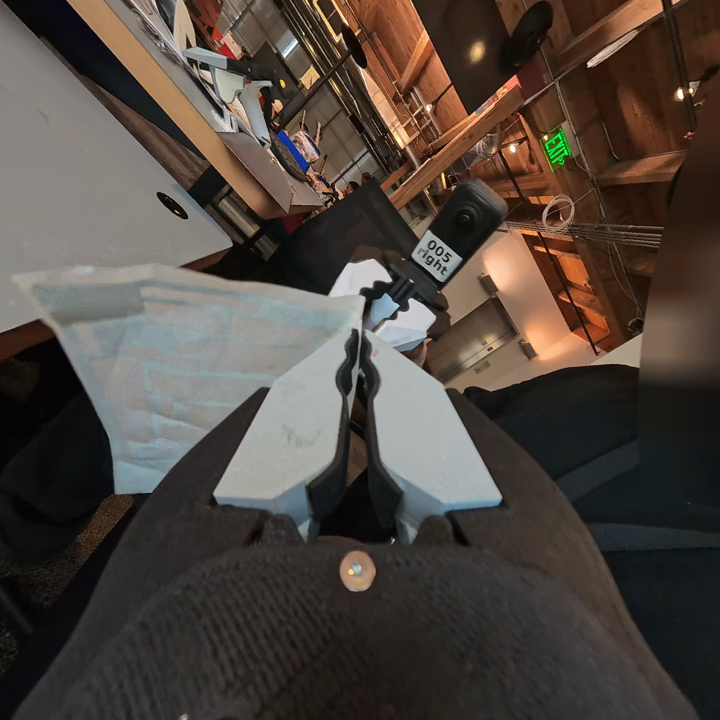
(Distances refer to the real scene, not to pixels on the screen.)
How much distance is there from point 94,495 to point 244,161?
56.9cm

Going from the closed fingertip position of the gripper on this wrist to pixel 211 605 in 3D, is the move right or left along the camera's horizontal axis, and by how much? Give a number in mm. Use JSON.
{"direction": "left", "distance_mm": 22}

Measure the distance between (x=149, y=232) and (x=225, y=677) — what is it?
0.33 m

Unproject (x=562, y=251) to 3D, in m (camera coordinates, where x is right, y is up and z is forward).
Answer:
(3.310, 1.773, 4.933)

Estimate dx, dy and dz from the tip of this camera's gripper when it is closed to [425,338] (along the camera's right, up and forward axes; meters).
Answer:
(0.043, 0.000, 0.048)

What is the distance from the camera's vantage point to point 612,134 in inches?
125.28

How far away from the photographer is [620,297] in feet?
13.58

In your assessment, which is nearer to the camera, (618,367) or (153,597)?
(153,597)

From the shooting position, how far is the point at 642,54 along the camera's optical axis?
248.5 cm

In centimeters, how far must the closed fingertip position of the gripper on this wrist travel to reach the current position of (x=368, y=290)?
5.4

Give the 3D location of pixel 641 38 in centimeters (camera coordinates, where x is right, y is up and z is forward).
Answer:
(224.5, 257.2, 241.3)

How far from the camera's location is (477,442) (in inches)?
3.04

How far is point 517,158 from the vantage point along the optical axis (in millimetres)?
4883

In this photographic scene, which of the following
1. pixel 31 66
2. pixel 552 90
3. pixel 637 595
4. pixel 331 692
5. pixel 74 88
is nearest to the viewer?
pixel 331 692

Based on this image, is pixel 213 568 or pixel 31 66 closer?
pixel 213 568

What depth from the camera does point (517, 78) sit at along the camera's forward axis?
3.08m

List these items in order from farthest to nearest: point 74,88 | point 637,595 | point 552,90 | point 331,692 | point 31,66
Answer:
point 552,90 → point 74,88 → point 31,66 → point 637,595 → point 331,692

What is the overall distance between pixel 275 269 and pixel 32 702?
114.1 centimetres

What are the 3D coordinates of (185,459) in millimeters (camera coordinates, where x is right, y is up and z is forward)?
(-42, -24, 72)

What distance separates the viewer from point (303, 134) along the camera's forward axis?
2379mm

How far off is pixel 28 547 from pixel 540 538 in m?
0.80

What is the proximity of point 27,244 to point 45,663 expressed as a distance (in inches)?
11.10

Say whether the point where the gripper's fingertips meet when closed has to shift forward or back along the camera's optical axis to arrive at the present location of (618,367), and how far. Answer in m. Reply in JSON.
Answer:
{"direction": "forward", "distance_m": 0.177}

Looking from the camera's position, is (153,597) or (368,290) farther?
(368,290)

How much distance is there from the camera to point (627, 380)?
29.7 cm

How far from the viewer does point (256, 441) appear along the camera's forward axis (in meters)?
0.08

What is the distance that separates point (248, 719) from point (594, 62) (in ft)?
12.25
